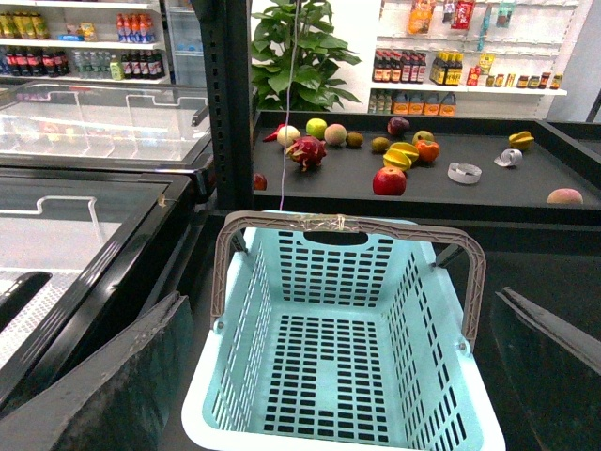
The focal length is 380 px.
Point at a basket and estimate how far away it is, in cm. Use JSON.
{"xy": [339, 347], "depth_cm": 64.8}
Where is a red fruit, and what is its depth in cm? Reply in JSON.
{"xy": [307, 150], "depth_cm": 124.2}
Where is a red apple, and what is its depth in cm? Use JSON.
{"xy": [389, 178], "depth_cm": 110.0}
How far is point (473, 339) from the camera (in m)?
0.401
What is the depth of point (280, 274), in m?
0.689
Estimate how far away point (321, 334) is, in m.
0.670
